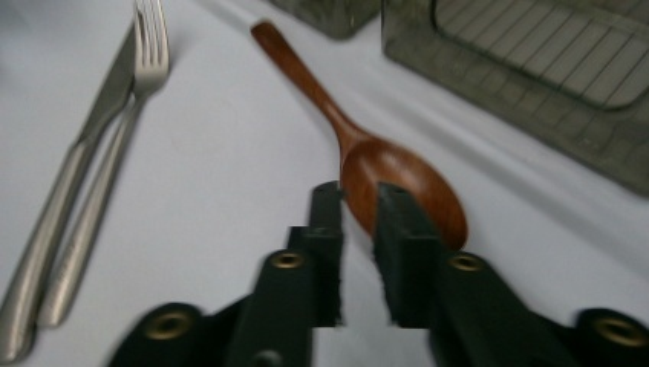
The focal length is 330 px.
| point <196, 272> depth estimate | 15 centimetres. |
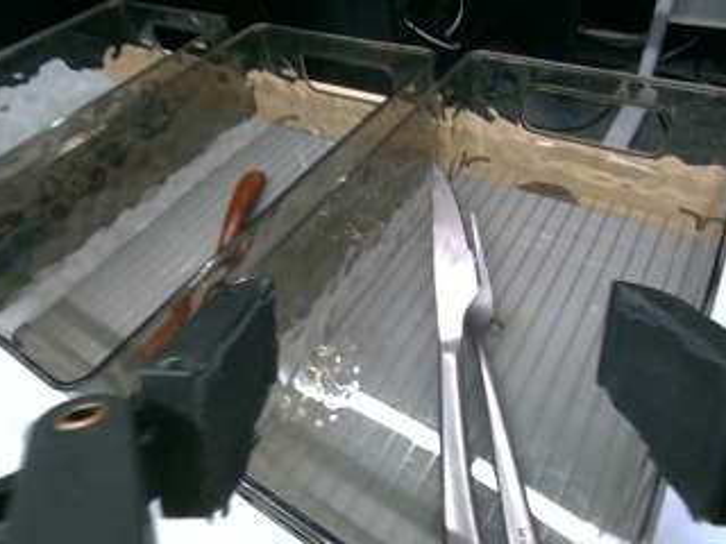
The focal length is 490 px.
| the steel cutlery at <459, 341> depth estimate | 23 centimetres. |
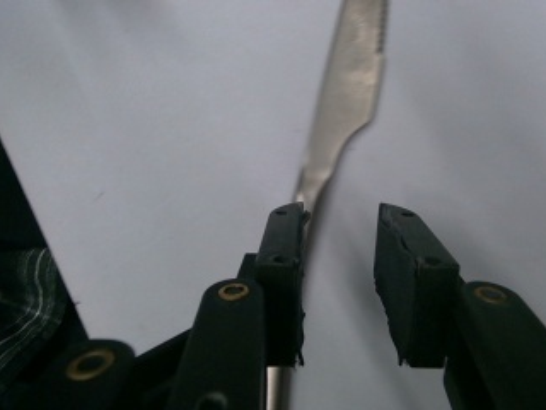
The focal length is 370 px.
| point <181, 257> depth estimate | 15 centimetres. |
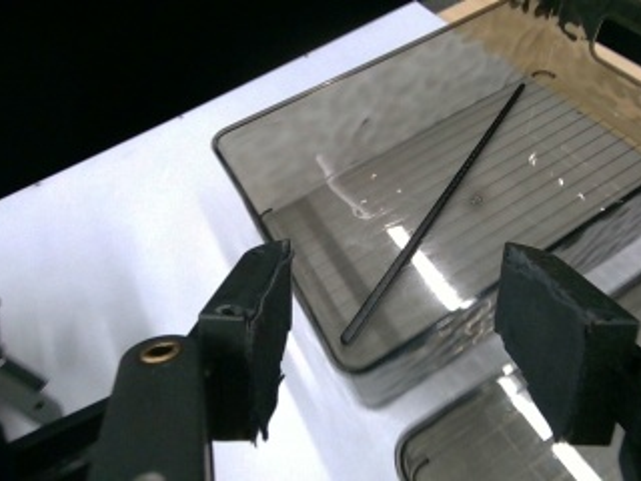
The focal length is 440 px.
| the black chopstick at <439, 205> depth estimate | 28 centimetres. |
